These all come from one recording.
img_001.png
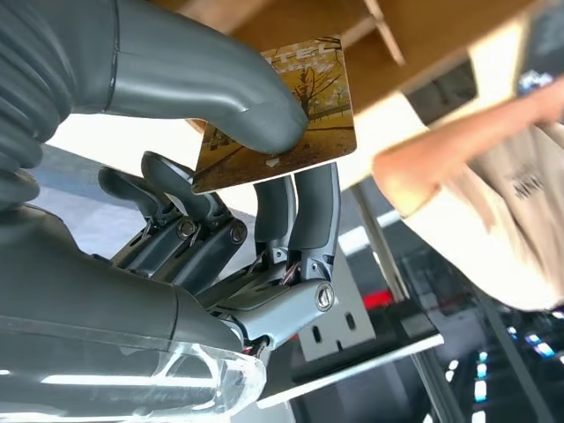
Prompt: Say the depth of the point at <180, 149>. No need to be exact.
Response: 15 inches.

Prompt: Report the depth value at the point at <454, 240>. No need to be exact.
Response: 21 inches.

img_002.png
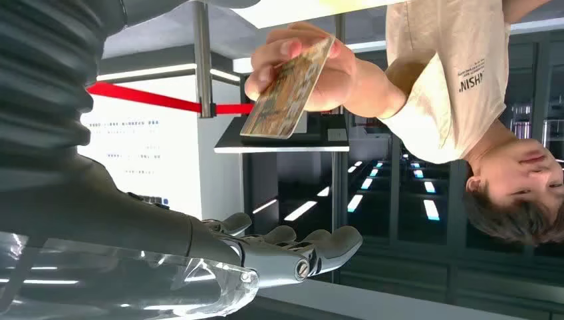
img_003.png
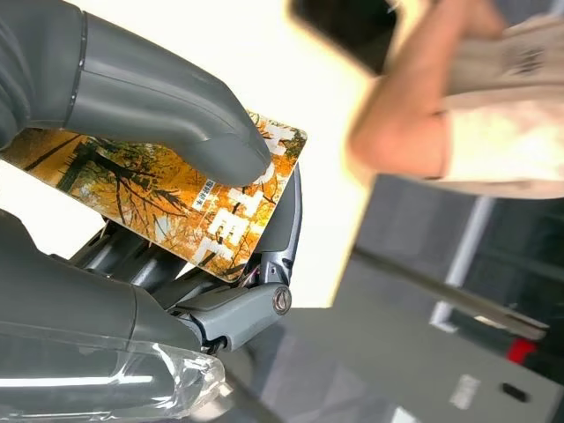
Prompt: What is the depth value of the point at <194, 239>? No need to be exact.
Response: 5 inches.

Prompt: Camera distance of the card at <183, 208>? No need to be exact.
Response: 5 inches.

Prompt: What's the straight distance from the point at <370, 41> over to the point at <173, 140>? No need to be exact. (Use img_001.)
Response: 9 inches.

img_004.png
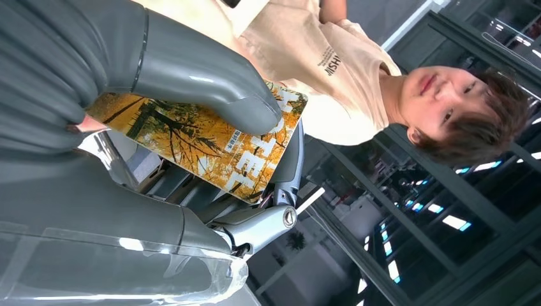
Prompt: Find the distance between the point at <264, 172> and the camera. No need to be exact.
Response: 5 inches.

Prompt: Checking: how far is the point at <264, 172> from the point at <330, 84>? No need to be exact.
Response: 22 inches.

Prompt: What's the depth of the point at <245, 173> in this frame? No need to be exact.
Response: 5 inches.

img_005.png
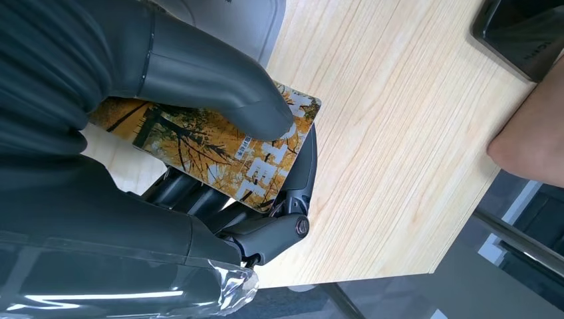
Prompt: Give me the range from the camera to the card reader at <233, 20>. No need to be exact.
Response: 7 inches.

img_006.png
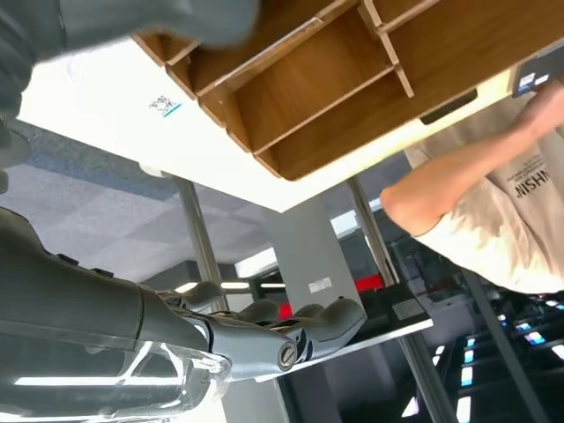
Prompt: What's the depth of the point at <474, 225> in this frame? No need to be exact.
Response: 24 inches.

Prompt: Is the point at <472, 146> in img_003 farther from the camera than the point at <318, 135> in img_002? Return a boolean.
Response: False

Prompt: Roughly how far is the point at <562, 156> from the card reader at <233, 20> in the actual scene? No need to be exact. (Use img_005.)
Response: 14 inches.

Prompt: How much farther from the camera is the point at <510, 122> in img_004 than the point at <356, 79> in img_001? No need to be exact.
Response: 13 inches.

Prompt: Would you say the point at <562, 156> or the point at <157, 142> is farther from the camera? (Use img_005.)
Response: The point at <562, 156>.

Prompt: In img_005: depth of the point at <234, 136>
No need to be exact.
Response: 5 inches.

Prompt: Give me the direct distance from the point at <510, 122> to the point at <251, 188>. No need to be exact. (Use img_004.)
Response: 24 inches.

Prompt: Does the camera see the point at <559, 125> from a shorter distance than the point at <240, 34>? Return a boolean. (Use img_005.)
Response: False

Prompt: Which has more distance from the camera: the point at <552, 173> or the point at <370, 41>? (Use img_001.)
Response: The point at <552, 173>.

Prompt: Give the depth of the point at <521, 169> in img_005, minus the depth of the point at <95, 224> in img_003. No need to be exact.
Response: 2 inches.

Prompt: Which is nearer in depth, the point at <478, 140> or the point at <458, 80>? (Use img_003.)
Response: The point at <478, 140>.

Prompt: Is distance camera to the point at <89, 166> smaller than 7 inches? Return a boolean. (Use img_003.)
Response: True

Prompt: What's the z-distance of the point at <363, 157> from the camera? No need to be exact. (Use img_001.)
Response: 23 inches.

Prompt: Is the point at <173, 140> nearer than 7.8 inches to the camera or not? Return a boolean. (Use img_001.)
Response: False

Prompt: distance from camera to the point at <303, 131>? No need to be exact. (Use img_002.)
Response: 42 inches.

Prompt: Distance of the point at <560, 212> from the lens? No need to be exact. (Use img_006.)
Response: 27 inches.

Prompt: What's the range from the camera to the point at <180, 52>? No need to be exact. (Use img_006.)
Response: 8 inches.

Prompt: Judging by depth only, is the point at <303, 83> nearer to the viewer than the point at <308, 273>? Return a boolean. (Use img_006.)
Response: True

